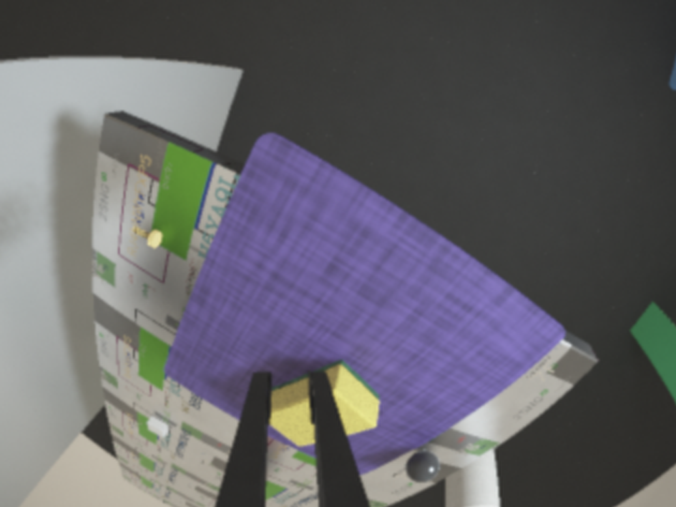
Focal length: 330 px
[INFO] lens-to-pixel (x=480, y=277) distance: 22.1 centimetres
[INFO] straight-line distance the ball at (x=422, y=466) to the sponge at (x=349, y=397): 14.9 centimetres
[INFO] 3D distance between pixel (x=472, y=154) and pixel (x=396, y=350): 79.9 centimetres
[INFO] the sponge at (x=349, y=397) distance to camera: 25.0 centimetres
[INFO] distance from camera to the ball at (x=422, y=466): 29.5 centimetres
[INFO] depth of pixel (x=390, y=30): 75.3 centimetres
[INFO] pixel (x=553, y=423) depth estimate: 135.2 centimetres
